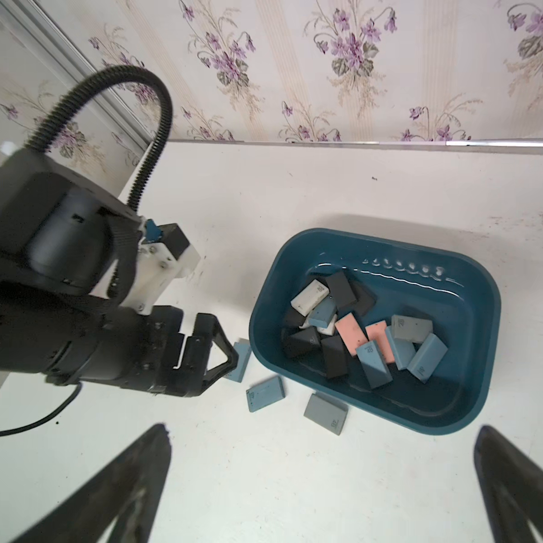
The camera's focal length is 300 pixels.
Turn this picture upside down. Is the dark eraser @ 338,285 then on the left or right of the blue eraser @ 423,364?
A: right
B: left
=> A: right
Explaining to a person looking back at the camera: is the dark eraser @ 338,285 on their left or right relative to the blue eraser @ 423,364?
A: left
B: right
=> B: right
